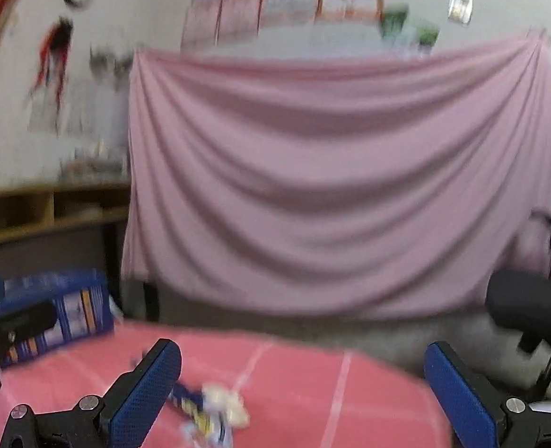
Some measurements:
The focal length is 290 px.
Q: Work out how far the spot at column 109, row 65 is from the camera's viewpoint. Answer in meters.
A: 1.221 meters
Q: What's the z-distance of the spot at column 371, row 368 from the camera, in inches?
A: 11.8 inches
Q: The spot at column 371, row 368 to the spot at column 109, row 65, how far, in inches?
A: 68.0 inches
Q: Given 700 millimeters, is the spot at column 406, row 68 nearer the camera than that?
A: nope
